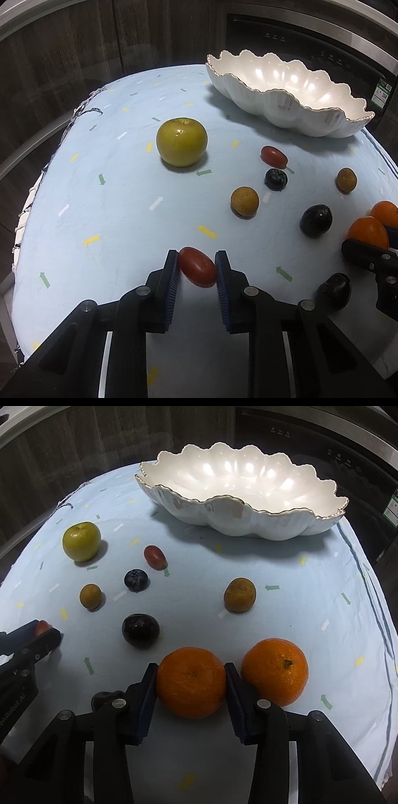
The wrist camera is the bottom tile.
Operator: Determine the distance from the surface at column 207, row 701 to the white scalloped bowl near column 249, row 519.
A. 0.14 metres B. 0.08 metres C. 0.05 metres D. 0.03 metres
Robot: A
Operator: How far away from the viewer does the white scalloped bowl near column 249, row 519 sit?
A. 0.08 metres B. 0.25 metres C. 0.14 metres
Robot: C
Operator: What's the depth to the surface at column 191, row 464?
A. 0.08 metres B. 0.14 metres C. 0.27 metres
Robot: C
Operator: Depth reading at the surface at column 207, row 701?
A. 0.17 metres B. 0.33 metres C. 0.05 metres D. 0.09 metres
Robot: D
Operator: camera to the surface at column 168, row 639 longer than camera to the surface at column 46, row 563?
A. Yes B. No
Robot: B
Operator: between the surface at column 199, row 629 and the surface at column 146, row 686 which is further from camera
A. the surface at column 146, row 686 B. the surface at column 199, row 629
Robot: B
